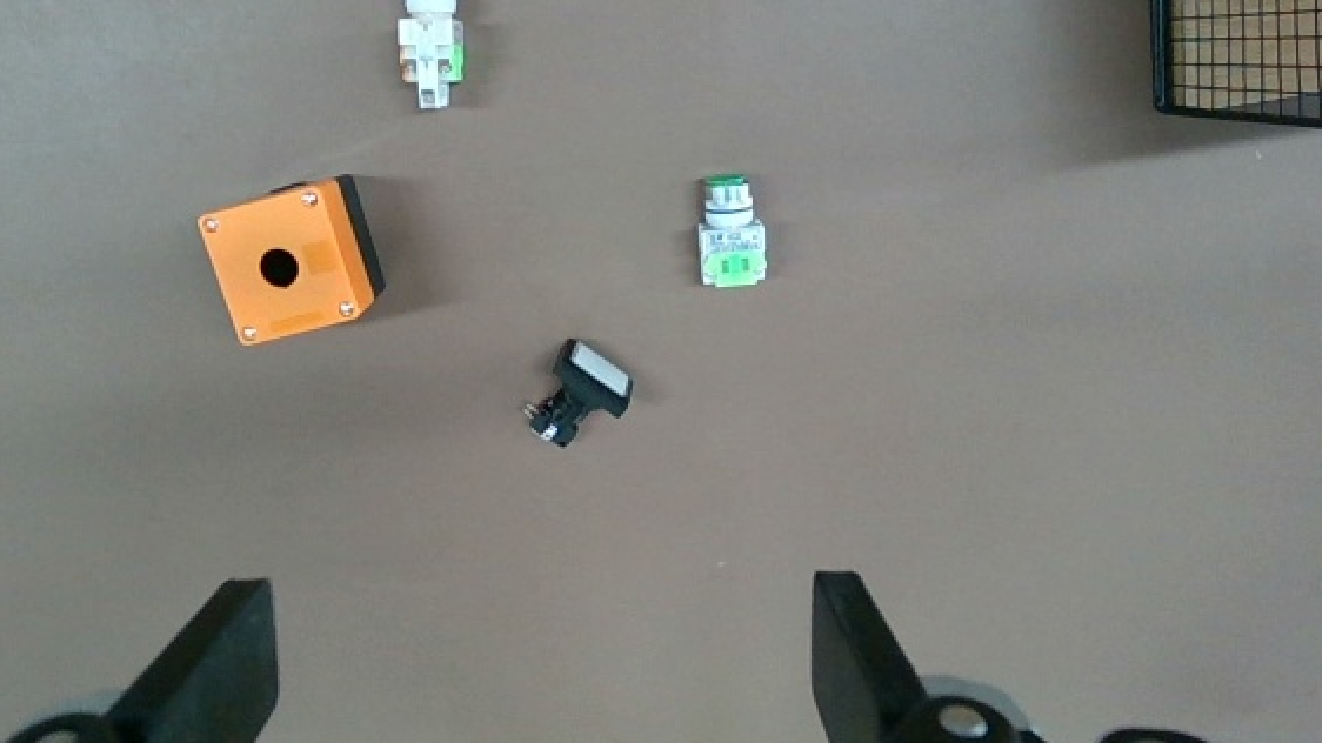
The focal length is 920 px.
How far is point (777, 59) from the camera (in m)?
0.54
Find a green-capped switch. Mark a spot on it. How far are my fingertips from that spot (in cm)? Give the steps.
Where the fingertips would meet: pixel (550, 596), depth ≈ 16.4 cm
Green-capped switch: pixel (730, 231), depth ≈ 53.4 cm
Forward = object depth - fingertip depth = 53.4 - 16.4 = 37.0 cm
Right of the fingertips ≈ 8.2 cm
Down from the fingertips ≈ -7.4 cm
Straight-line distance = √(forward² + right² + down²) = √(37.0² + 8.2² + (-7.4)²) = 38.6 cm
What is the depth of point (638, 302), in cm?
57.0
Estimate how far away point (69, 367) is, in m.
0.58
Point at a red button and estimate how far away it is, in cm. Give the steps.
Pixel: (429, 31)
Edge pixels: (396, 32), (464, 32)
Apparent size = 464 - 396 = 68 px
Real size ≈ 3.8 cm
Distance from the camera = focal length × real size / apparent size = 920 × 3.8 / 68 = 51.4 cm
